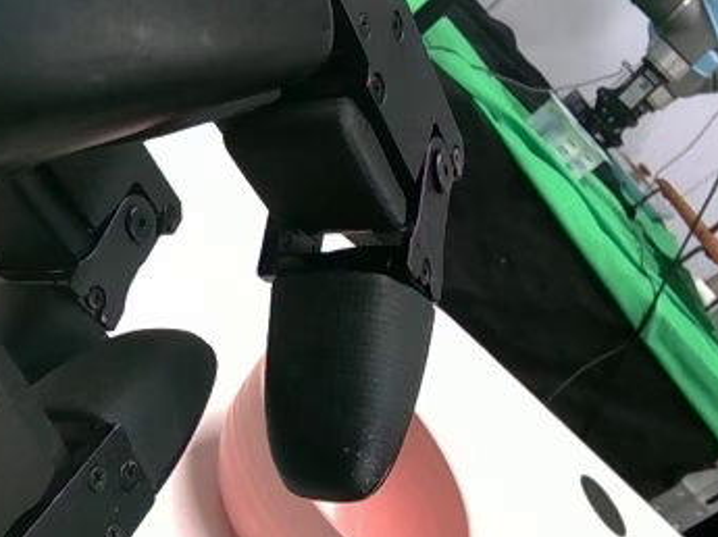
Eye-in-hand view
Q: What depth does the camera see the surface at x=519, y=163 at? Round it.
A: approximately 99 centimeters
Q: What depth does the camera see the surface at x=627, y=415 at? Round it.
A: approximately 113 centimeters
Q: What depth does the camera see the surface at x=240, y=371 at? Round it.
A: approximately 41 centimeters
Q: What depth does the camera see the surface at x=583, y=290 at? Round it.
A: approximately 105 centimeters
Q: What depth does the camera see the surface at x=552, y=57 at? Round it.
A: approximately 201 centimeters
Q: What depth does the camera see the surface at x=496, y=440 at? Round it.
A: approximately 60 centimeters
